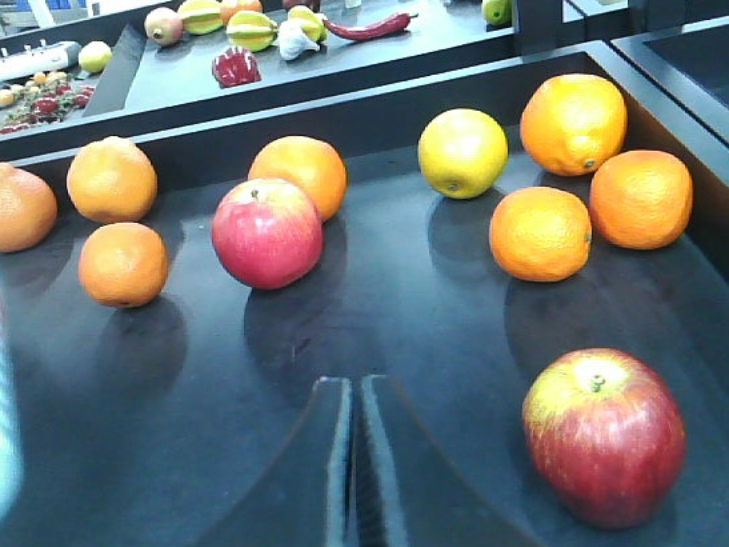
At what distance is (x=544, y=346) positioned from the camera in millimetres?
469

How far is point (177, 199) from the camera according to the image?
0.798 metres

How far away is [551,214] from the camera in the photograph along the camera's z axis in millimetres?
486

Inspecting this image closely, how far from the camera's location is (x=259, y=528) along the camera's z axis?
72 millimetres

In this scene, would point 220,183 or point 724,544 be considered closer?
point 724,544

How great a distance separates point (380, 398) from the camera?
0.354ft

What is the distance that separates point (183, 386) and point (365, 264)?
0.190m

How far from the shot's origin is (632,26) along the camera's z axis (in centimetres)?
77.6

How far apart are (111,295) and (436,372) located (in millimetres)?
300

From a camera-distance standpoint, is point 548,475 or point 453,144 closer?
point 548,475

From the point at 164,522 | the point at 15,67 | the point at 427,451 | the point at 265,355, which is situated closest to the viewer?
the point at 427,451

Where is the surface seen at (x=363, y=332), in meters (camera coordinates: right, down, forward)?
(-0.001, 0.047, 0.521)

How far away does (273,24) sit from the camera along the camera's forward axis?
1226 millimetres

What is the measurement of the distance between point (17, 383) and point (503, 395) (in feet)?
1.315

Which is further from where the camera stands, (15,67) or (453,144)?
(15,67)

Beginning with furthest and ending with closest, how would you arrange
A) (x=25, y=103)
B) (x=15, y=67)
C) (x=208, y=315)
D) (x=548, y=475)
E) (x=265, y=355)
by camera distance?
(x=15, y=67)
(x=25, y=103)
(x=208, y=315)
(x=265, y=355)
(x=548, y=475)

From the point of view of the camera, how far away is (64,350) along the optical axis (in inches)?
23.14

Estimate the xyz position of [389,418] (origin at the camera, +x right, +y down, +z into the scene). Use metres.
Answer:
(0.004, 0.022, 0.100)

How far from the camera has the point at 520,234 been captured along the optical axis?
49.0 centimetres

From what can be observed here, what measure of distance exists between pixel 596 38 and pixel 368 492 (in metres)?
0.832

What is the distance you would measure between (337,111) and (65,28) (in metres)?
1.031

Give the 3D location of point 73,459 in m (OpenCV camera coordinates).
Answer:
(-0.206, 0.132, 0.473)

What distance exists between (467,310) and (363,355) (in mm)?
89
